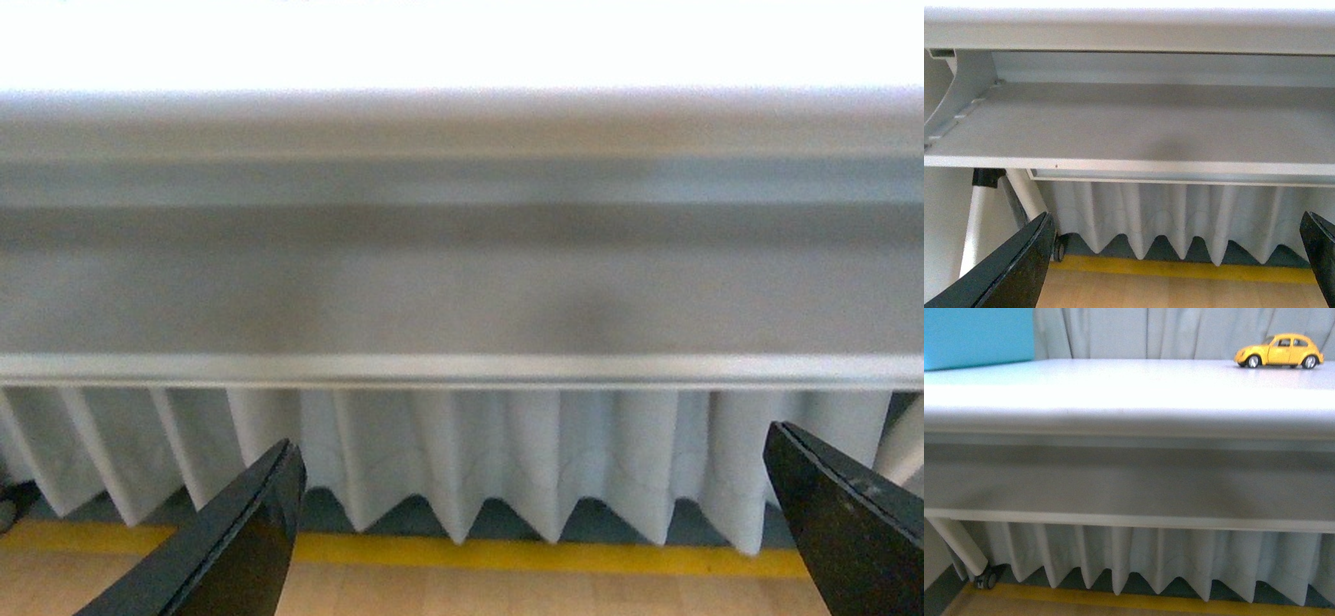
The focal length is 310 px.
Between pixel (1134,255) and pixel (1005,245), the one that comes first in depth is pixel (1005,245).
Along the camera's viewing axis, pixel (1131,278) is 31.9 in out.
In camera coordinates, pixel (1109,252) has a depth of 32.9 in.
Relative to the camera, pixel (1329,269) sits at a depth of 3.3 in.
In camera coordinates, pixel (1251,287) has a depth of 30.3 in.
